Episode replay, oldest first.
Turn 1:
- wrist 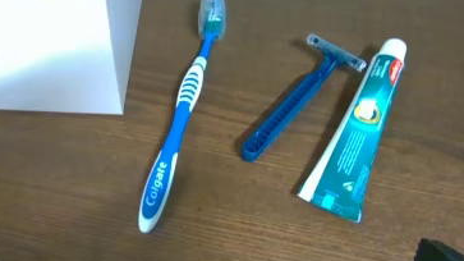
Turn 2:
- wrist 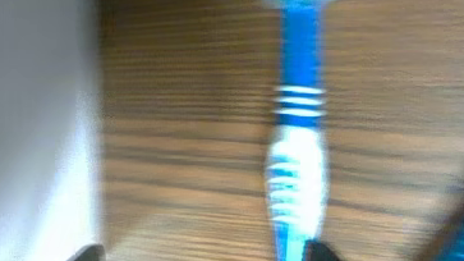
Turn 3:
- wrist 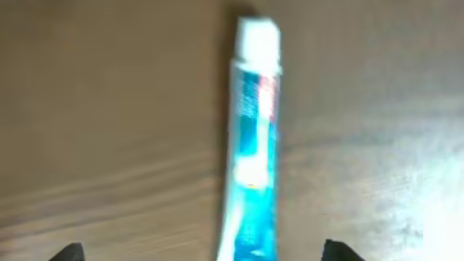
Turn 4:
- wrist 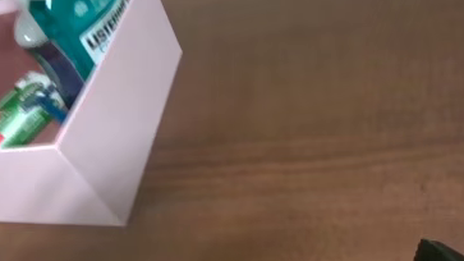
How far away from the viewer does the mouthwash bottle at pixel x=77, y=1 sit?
269 mm
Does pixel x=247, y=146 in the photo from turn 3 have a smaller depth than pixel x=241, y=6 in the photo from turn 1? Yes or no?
yes
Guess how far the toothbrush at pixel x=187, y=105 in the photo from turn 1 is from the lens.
260 mm
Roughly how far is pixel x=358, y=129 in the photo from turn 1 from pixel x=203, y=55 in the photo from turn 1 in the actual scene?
115 mm
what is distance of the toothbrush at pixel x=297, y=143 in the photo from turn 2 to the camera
144 mm
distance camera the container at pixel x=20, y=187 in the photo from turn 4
266 mm
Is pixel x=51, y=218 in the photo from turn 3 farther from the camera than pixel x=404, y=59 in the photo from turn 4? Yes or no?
no
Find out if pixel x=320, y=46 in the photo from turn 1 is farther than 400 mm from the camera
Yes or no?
no
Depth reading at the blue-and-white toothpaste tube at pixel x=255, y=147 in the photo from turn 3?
209 mm
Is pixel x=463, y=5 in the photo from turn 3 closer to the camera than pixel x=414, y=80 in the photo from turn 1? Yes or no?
yes
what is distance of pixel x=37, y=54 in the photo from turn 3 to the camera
214 mm
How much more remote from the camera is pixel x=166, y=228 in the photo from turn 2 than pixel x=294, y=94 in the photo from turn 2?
30 mm
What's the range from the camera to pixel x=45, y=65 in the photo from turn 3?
216 mm
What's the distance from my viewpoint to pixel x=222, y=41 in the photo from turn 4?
403 mm
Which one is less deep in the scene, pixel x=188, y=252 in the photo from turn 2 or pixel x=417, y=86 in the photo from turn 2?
pixel x=417, y=86 in the photo from turn 2
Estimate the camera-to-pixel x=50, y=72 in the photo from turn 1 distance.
226 mm
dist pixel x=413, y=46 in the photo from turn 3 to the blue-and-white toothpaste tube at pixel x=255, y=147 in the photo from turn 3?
94 mm
